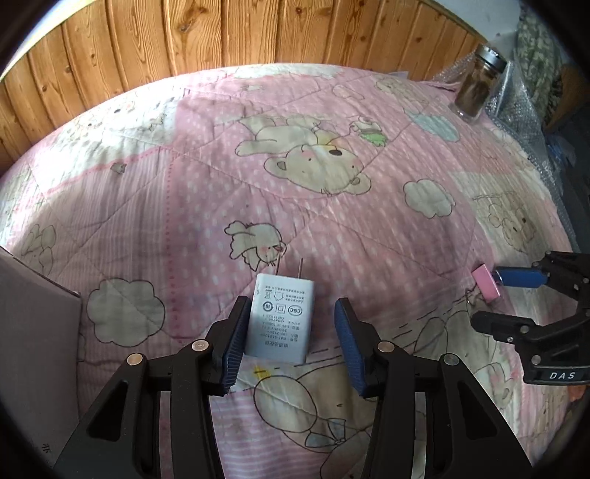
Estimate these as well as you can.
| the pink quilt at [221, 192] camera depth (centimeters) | 15.8 |
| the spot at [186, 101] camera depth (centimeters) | 22.0 |
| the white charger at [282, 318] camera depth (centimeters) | 11.0 |
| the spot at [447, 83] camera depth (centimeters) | 36.6 |
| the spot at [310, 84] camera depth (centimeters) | 26.3 |
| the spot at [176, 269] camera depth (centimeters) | 12.8 |
